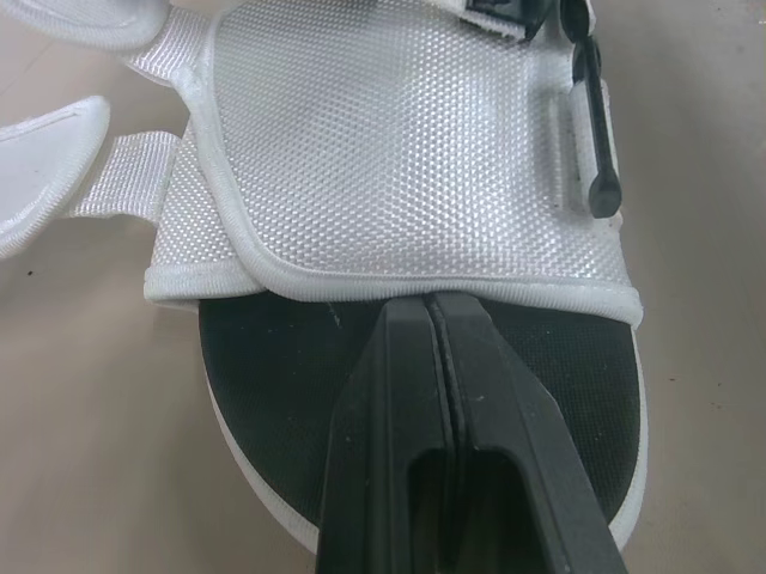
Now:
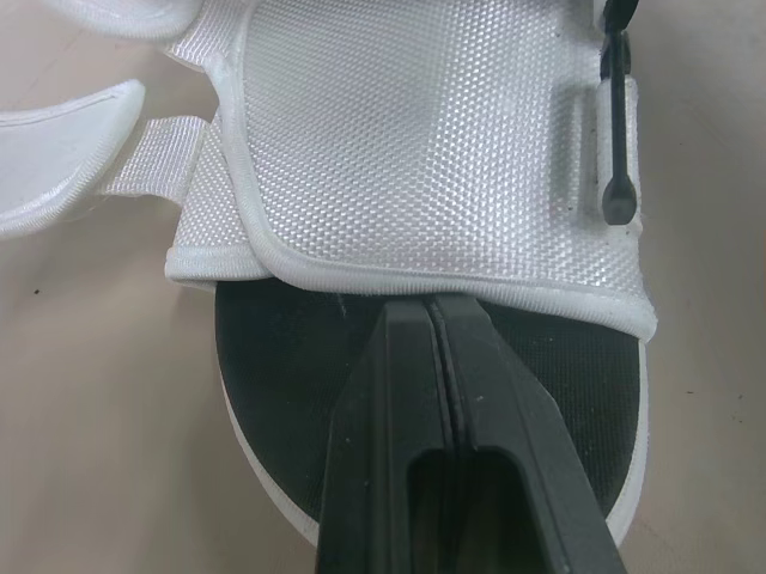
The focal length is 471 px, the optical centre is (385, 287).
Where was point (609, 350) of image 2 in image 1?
moved
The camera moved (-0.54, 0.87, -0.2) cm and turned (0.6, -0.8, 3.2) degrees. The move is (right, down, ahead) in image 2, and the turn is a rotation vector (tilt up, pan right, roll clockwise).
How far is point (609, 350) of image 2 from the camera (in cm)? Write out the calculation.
In image 1: it moved, so can't triangulate
Depth ~ 9.4 cm
